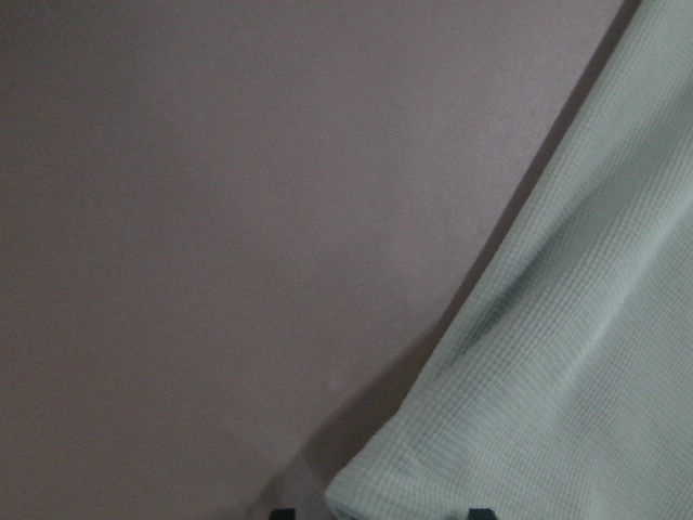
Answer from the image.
<question>Please report the distance between the lens and the spot at pixel column 264, row 497.
Options: 29.7 cm | 15.7 cm</question>
<answer>15.7 cm</answer>
<question>Checking: how far is the spot at pixel column 511, row 69 from my camera right now?
Options: 12.5 cm | 5.6 cm | 8.4 cm | 18.6 cm</question>
<answer>18.6 cm</answer>
<question>From where the camera sits, does the spot at pixel column 95, row 200 lie nearer than the spot at pixel column 357, row 197?
Options: No | Yes</question>
<answer>Yes</answer>
<question>Length of the straight line joining the spot at pixel column 243, row 489 and the spot at pixel column 264, row 497?</question>
<answer>0.8 cm.</answer>
<question>Is the spot at pixel column 687, row 55 more distant from the camera than 8.7 cm?
Options: No | Yes</question>
<answer>Yes</answer>
